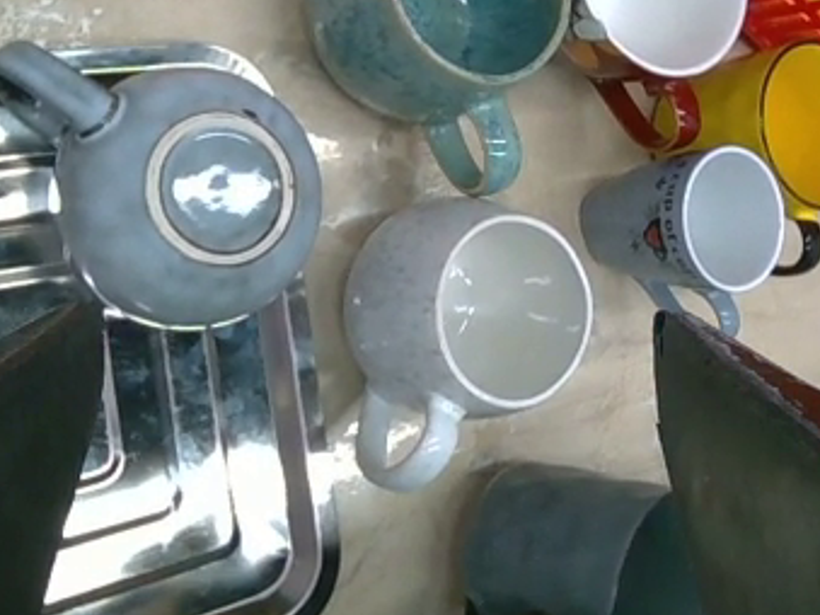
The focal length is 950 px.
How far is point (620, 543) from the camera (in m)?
0.368
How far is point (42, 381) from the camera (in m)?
0.122
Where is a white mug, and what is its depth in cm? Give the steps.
Pixel: (468, 294)
Edges: (353, 351), (589, 331)
Size in the image = sqrt((589 - 353)^2 + (351 - 331)^2) = 237 px
Real size ≈ 10.1 cm
Depth = focal length * real size / size in the image = 950 * 10.1 / 237 = 40.5 cm
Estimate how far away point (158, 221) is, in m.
0.310
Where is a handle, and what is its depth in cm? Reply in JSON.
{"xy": [42, 90], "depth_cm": 31.7}
